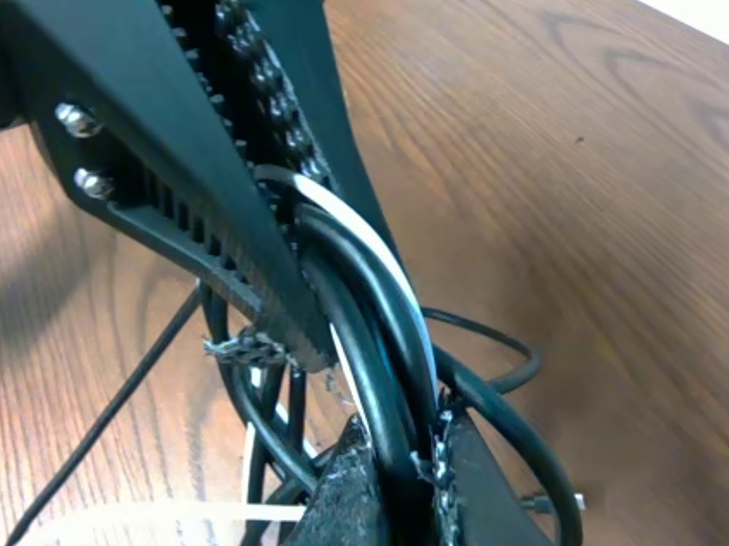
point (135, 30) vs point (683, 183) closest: point (135, 30)
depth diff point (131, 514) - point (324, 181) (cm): 22.6
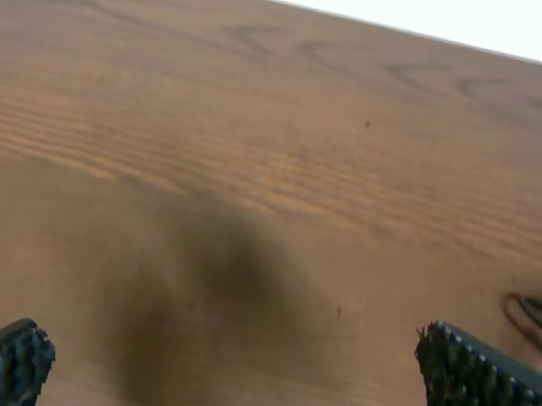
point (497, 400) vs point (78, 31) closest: point (497, 400)
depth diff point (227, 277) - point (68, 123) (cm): -4.6
